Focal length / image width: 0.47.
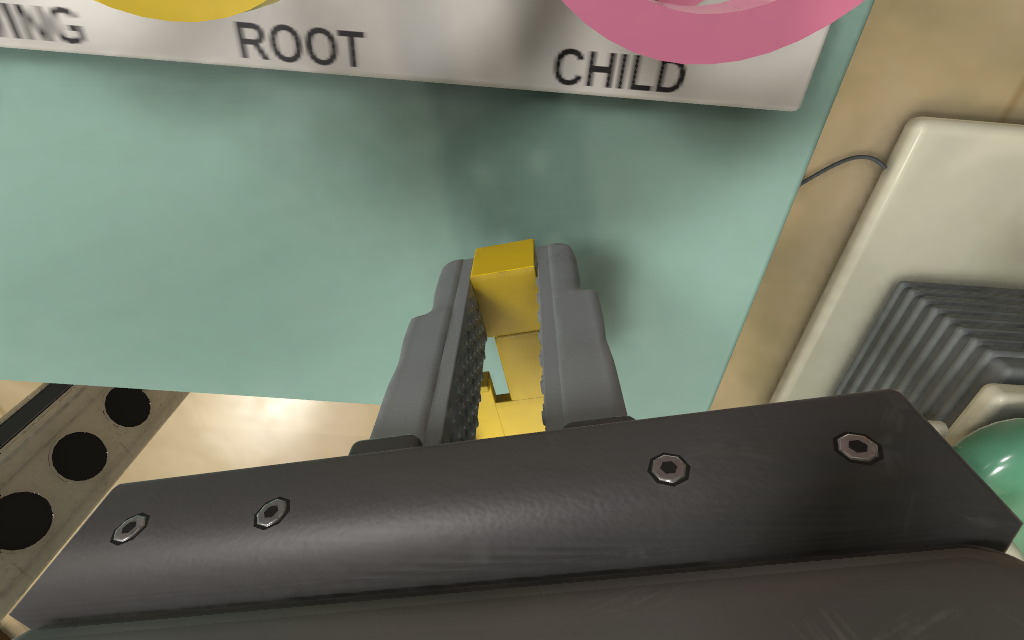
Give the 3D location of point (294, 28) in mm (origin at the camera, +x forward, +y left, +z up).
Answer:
(134, 59, 79)

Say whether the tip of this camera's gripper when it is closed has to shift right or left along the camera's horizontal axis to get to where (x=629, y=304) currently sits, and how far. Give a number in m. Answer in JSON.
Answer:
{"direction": "right", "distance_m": 0.047}

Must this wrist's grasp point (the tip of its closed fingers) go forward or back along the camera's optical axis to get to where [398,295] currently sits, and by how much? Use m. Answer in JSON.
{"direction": "forward", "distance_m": 0.045}

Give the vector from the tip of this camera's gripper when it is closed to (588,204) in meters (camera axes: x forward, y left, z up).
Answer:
(0.022, -0.027, 0.028)

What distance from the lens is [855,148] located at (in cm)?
99.1

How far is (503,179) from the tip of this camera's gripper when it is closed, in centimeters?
4.0

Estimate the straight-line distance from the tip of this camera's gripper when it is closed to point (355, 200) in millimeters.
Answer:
67

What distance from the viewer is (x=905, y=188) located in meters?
0.984

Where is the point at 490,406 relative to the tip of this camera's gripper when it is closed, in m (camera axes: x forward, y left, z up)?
(0.008, 0.007, -0.040)

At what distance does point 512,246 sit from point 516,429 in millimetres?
62

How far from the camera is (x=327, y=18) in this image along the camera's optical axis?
0.435 ft

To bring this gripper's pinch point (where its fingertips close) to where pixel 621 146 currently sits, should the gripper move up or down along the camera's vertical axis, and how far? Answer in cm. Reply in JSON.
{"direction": "up", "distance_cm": 4.5}

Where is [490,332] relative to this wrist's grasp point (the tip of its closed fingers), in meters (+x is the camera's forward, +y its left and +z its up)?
(-0.008, 0.006, -0.016)

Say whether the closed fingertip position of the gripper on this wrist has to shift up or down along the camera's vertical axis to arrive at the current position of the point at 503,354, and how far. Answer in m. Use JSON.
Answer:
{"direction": "down", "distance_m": 0.023}

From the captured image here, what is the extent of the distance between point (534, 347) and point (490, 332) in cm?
1.4

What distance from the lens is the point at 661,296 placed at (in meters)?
0.195

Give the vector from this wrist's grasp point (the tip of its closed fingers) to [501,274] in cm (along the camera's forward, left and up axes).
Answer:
(-1.9, 0.3, 0.0)

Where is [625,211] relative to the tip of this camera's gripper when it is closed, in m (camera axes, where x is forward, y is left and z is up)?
(0.023, -0.040, 0.026)

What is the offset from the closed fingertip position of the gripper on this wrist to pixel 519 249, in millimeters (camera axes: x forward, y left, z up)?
(-10, -2, 8)
